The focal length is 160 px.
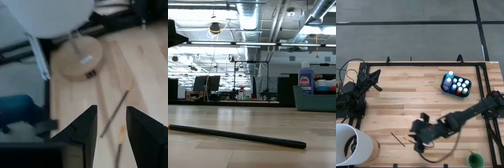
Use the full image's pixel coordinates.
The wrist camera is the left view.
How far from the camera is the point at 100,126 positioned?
354 mm

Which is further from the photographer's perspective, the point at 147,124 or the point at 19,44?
the point at 19,44

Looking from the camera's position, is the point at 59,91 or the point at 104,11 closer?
the point at 59,91

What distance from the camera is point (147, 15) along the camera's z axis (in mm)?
460

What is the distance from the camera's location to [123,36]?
0.471 metres

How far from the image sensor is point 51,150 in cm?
3.5

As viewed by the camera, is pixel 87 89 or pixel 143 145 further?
pixel 87 89

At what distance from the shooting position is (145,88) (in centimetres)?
36.5

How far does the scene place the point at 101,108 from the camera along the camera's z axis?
1.227ft

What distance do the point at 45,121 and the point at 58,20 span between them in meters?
0.241

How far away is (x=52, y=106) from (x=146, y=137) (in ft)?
1.210

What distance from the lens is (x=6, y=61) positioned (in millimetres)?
552

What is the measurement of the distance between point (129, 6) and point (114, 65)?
235mm

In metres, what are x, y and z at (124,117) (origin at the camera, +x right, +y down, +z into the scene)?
(0.093, 0.076, 0.346)

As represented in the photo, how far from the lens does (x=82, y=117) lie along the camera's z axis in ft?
0.277

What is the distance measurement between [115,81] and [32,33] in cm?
22.3

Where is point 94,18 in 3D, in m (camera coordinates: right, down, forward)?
(0.033, -0.189, 0.447)
